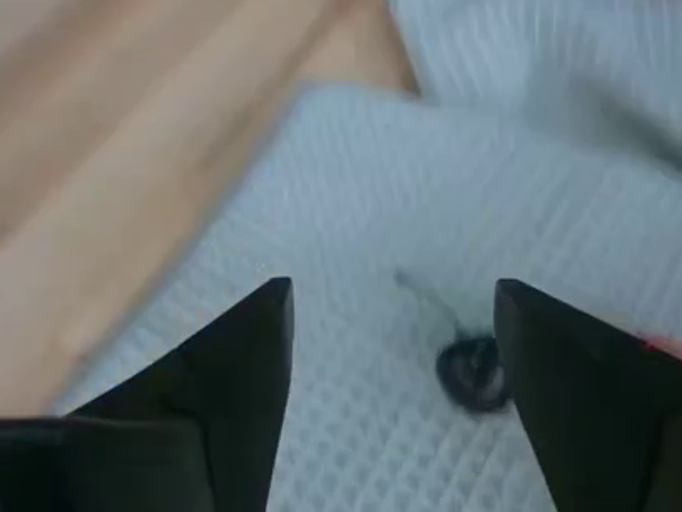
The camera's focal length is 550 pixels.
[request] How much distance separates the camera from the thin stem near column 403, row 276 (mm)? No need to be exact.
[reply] Around 195 mm.
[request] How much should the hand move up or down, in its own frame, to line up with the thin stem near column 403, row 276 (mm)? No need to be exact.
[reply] Down: 36 mm.
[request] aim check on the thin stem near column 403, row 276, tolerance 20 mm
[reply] No.
